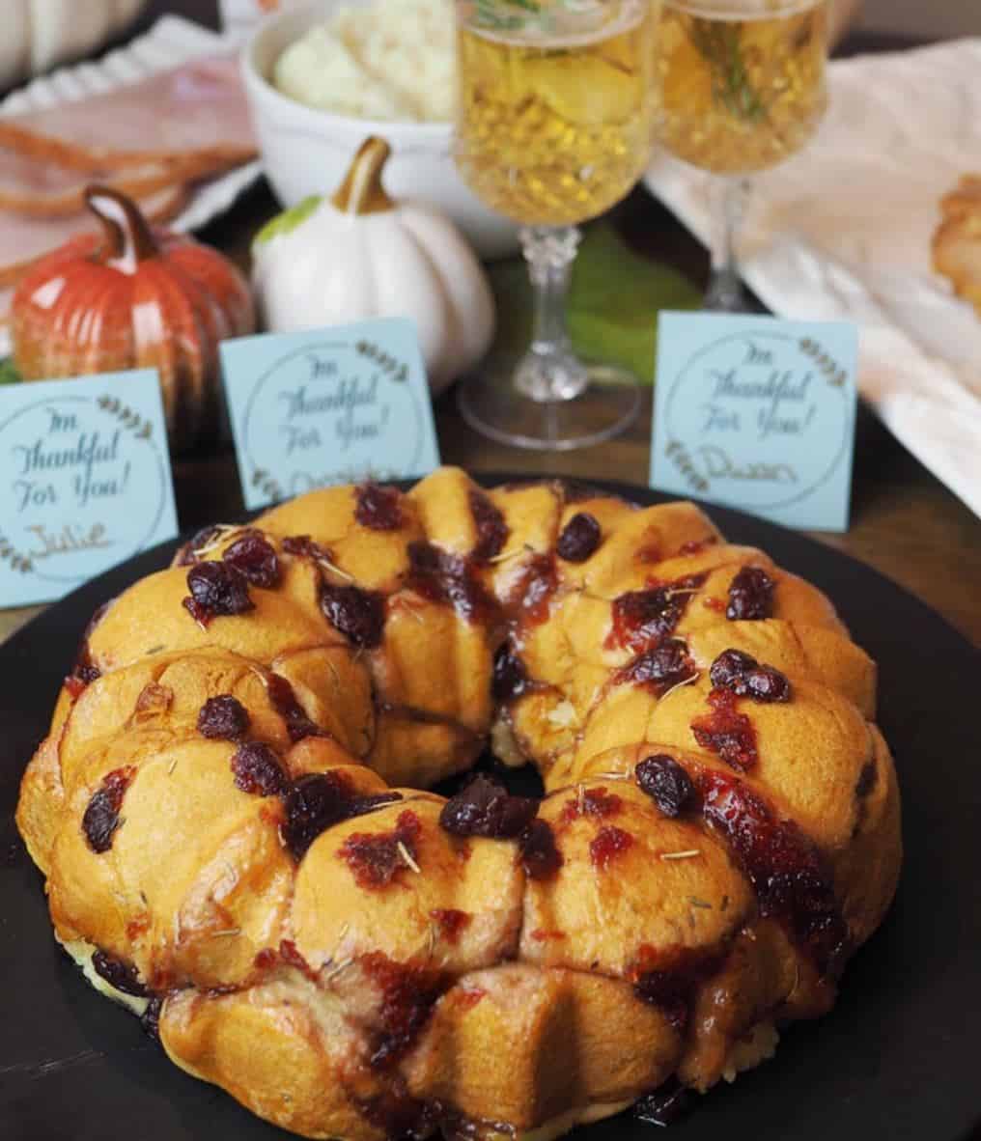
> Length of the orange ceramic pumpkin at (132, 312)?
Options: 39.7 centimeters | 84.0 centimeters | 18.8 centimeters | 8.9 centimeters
8.9 centimeters
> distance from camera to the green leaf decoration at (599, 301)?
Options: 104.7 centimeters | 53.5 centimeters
104.7 centimeters
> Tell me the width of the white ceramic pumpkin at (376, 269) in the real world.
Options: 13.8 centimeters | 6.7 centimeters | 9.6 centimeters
9.6 centimeters
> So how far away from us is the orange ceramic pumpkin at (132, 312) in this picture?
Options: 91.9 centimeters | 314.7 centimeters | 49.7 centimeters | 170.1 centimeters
91.9 centimeters
